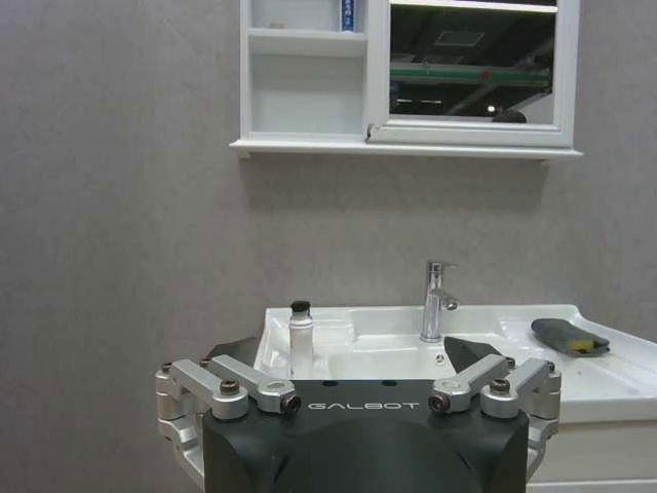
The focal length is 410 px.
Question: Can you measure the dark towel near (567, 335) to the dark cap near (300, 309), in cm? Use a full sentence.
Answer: distance from the dark towel near (567, 335) to the dark cap near (300, 309) is roughly 61.9 centimeters

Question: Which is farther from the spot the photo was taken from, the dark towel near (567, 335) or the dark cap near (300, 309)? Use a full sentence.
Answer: Of the dark towel near (567, 335) and the dark cap near (300, 309), the one with the larger depth is the dark towel.

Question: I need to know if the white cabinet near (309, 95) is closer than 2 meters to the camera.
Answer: yes

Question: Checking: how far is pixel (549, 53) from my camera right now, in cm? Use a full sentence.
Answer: Pixel (549, 53) appears at a camera distance of 92.6 centimeters.

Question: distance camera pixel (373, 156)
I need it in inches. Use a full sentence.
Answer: The distance from the camera to pixel (373, 156) is 39.4 inches.

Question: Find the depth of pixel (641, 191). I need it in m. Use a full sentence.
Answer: Measured from the camera, pixel (641, 191) is 1.060 meters away.

